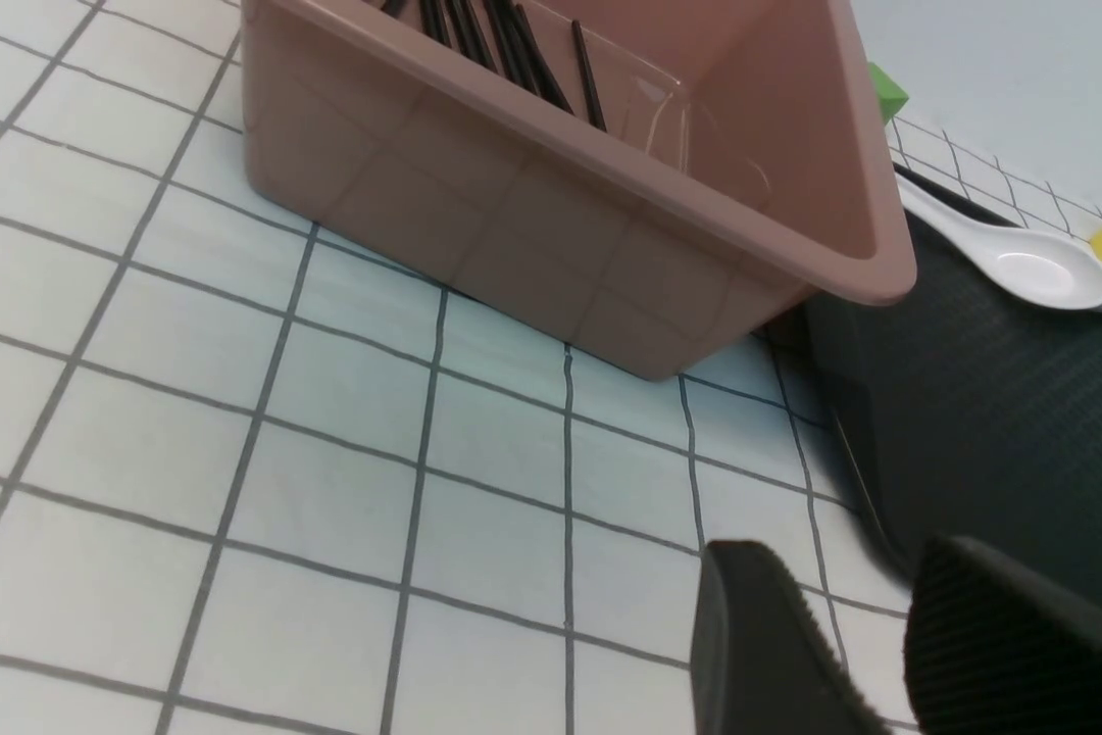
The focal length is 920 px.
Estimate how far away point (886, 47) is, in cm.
60.3
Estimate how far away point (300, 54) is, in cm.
26.1
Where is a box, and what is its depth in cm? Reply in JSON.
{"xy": [545, 235], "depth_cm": 29.2}
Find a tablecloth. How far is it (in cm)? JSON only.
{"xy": [138, 358], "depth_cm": 26.0}
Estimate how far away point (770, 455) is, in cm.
35.0
